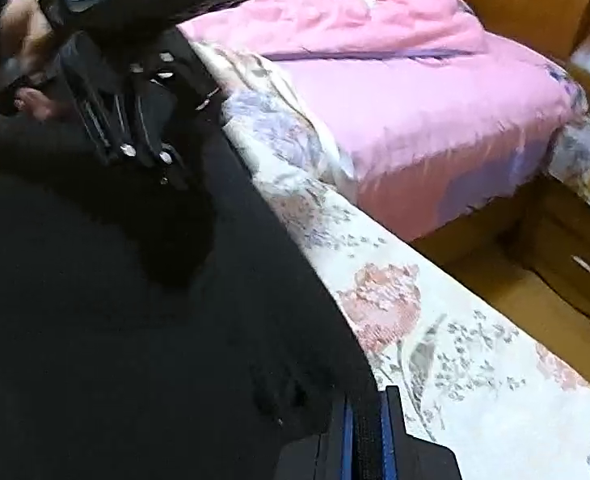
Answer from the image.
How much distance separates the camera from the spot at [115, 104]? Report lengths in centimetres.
~23.8 cm.

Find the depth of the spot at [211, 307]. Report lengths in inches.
~8.0 in.

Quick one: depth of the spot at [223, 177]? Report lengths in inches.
~10.1 in.

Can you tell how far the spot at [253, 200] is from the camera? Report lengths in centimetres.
~24.9 cm.

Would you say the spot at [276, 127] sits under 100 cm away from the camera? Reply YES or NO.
YES.

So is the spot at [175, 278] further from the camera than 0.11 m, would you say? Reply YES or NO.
YES.

